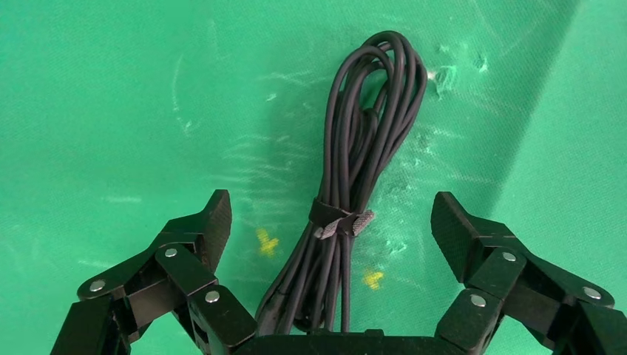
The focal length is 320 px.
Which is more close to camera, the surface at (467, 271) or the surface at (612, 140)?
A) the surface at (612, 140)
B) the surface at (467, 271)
B
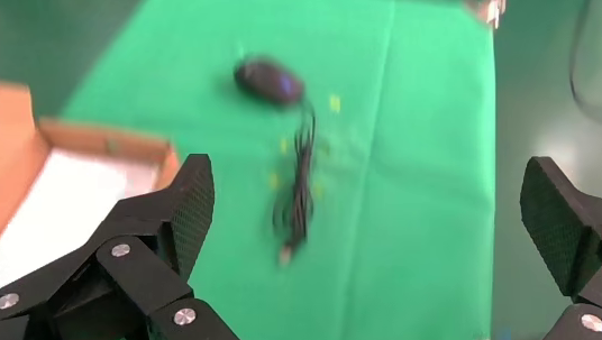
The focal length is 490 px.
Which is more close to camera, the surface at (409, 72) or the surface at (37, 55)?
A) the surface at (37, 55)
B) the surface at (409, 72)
B
